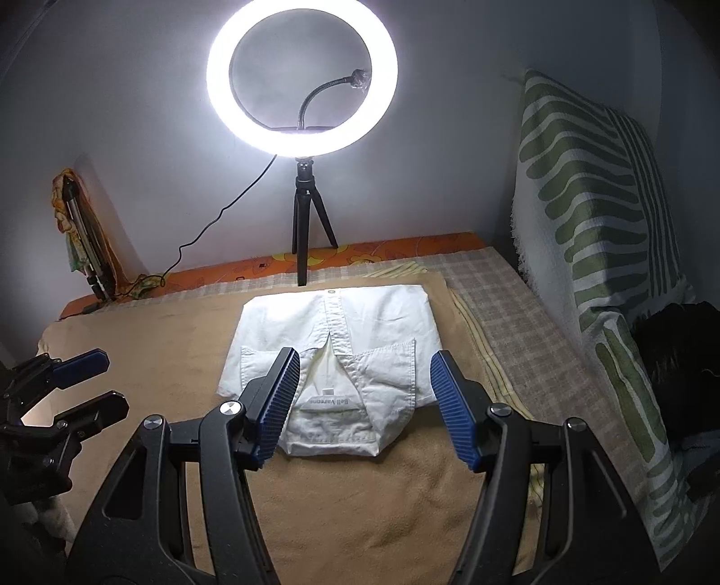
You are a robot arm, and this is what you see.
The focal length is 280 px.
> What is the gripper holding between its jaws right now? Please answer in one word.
Nothing
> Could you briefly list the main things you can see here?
Ring light, tripod, folded garment, blankets, patterned cloth, gripper
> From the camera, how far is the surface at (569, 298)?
Approximately 403 mm.
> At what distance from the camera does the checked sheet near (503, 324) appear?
Approximately 384 mm.
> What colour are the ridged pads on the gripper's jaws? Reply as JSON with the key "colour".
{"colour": "blue"}
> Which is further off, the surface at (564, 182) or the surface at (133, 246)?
The surface at (133, 246).
